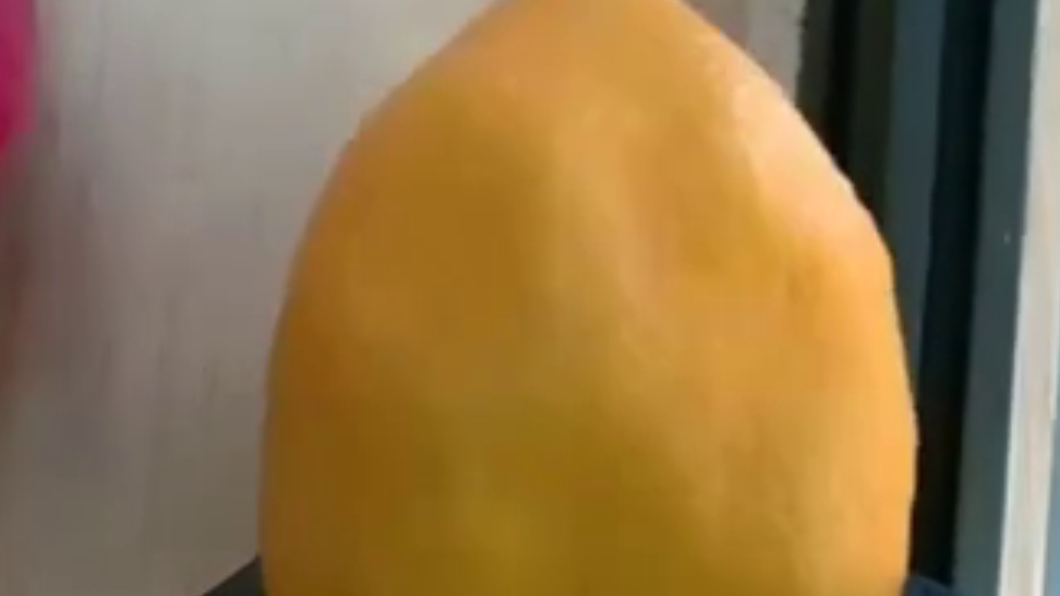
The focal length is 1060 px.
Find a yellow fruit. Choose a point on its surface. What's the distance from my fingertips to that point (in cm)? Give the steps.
Where the fingertips would meet: at (587, 587), depth ≈ 10.9 cm
Yellow fruit: at (590, 460), depth ≈ 7.2 cm
Forward = object depth − fingertip depth = 7.2 − 10.9 = -3.7 cm
Right of the fingertips ≈ -0.3 cm
Down from the fingertips ≈ -1.5 cm
Total distance = √(forward² + right² + down²) = √((-3.7)² + (-0.3)² + (-1.5)²) = 4.0 cm
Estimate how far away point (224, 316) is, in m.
0.116
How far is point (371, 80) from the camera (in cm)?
12.3
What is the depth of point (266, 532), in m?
0.084
